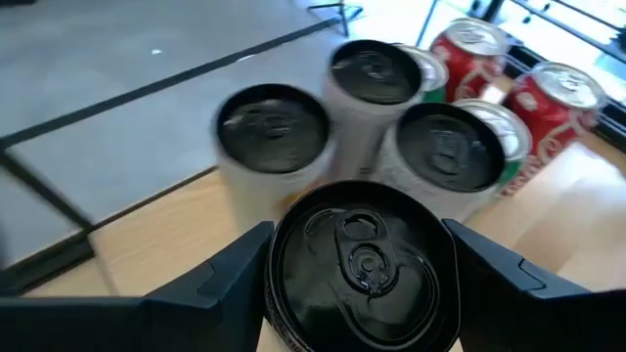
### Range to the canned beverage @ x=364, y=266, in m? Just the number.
0.085

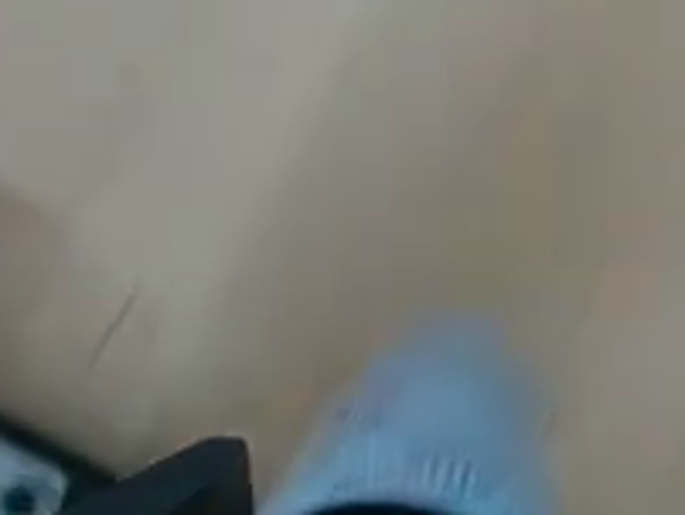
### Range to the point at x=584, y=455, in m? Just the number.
0.317

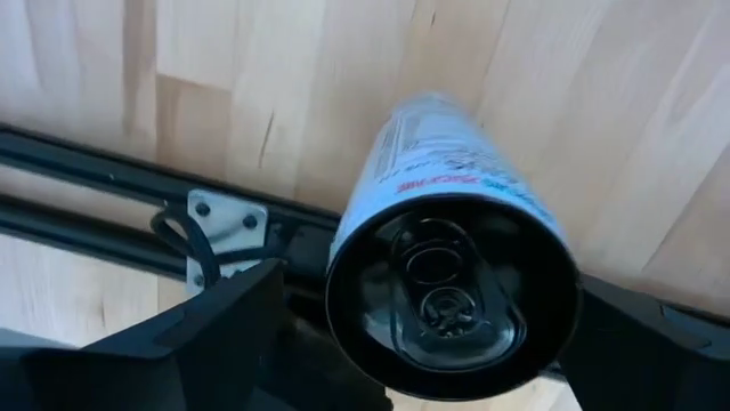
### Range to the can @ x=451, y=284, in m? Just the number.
0.082

